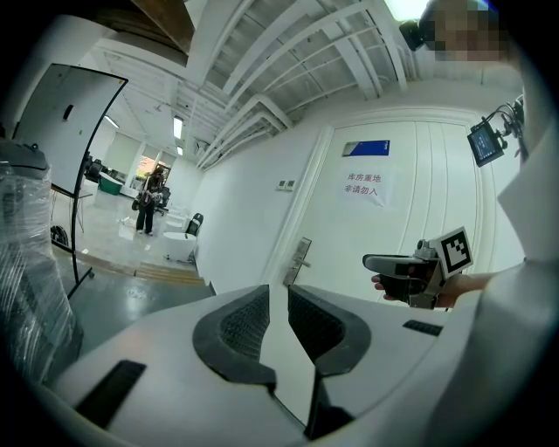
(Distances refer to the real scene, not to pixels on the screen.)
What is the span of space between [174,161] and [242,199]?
160.14 inches

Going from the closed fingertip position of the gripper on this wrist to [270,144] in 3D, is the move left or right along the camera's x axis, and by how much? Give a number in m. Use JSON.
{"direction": "left", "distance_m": 0.114}

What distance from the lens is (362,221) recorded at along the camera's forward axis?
1.951 feet

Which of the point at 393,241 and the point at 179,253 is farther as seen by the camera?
the point at 179,253

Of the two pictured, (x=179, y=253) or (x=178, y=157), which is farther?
(x=178, y=157)

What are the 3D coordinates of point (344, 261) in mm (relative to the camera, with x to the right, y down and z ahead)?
(326, 195, 602)

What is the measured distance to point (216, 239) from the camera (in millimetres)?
1878

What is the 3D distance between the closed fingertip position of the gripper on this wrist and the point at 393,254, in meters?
0.602

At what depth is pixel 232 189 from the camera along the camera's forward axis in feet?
6.465

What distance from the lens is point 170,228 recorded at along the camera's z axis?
2.726 metres

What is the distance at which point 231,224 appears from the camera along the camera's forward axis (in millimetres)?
1607

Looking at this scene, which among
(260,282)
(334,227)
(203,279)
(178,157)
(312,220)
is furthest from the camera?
(178,157)

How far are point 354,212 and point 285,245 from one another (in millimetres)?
478

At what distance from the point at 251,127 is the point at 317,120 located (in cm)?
114.3

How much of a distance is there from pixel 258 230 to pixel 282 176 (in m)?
0.528

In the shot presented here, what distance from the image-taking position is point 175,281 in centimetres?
148.4

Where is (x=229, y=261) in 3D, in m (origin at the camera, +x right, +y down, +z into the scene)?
(-0.554, 0.441, 1.403)

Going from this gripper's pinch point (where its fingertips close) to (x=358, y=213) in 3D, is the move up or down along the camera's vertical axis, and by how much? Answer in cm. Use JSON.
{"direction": "up", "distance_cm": 9.9}

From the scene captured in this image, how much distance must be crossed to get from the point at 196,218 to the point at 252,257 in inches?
102.85

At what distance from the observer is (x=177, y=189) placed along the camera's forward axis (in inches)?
146.62

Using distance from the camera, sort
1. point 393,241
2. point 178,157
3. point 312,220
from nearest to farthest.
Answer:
1. point 393,241
2. point 312,220
3. point 178,157

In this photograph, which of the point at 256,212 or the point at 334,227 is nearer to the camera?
the point at 334,227

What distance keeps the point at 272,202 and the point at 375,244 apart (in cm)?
84.3

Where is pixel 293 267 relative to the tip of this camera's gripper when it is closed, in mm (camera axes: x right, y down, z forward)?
(81, 230, 686)

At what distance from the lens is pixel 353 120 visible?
0.750m

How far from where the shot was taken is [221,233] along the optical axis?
5.849ft

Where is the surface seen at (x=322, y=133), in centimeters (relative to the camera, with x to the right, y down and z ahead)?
(35.4, -71.9, 91.7)
